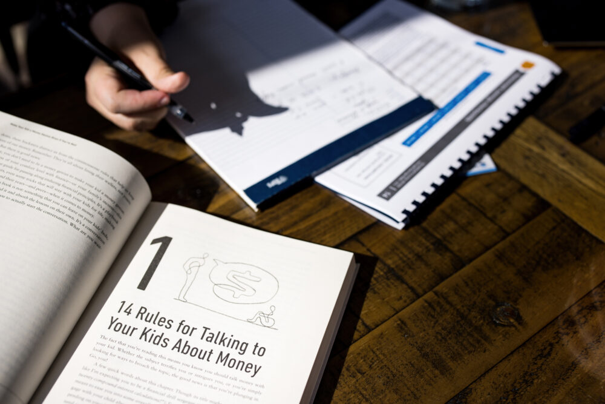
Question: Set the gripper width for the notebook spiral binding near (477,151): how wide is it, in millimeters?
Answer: about 13 millimeters

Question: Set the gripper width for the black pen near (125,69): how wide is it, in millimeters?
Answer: about 9 millimeters

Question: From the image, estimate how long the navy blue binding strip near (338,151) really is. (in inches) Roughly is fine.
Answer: about 7 inches

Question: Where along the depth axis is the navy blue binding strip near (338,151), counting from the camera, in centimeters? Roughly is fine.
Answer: about 66 centimeters

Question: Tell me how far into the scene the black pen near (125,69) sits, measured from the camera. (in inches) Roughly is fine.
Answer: about 26 inches

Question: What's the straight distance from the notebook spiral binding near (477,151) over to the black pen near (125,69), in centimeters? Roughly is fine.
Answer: about 32 centimeters

